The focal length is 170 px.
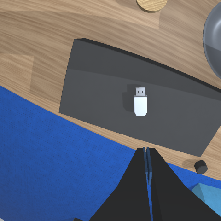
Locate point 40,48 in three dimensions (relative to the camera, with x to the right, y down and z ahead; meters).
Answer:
(-0.126, -0.109, 0.268)

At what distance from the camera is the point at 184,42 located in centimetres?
23.0

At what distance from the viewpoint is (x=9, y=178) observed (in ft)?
6.397

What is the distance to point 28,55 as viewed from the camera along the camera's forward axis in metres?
0.277

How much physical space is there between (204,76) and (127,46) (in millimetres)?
136

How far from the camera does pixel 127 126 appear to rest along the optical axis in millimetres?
246

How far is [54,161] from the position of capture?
161.8cm

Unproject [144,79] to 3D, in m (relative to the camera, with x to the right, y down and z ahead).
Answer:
(0.044, -0.040, 0.214)

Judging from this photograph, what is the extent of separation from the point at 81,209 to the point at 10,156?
1.125m

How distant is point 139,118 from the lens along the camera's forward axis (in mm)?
238

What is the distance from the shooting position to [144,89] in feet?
0.694

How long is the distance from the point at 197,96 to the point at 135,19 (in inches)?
5.76

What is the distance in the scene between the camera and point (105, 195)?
1728 mm

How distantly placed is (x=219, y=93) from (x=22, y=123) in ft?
5.371

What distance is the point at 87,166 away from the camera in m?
1.571

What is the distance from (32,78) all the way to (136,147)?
0.786ft

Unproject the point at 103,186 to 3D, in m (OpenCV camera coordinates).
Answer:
(-0.089, 0.797, 1.666)
